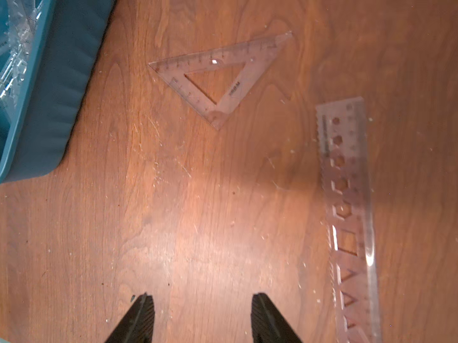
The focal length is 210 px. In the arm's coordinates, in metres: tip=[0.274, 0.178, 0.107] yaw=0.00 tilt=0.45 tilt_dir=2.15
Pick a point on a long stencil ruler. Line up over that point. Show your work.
Long stencil ruler: at (341, 116)
Where the gripper would land: (235, 238)
Gap right in the image: about 0.078 m
Gap up in the image: about 0.095 m
Image right, in the arm's axes = (cos(yaw), sin(yaw)) = (cos(0.00), sin(0.00)) = (1.000, 0.000)
Image up, in the arm's axes = (-sin(yaw), cos(yaw)) = (0.000, 1.000)
Move = gap right * image right + gap up * image up = 0.078 * (1.000, 0.000) + 0.095 * (0.000, 1.000) = (0.078, 0.095) m
Target = tip + move = (0.274, 0.178) + (0.078, 0.095) = (0.352, 0.273) m
Length of the move = sqrt(0.078^2 + 0.095^2) = 0.123 m
Lined up before moving (within 0.02 m)? 0.123 >= 0.02, so no
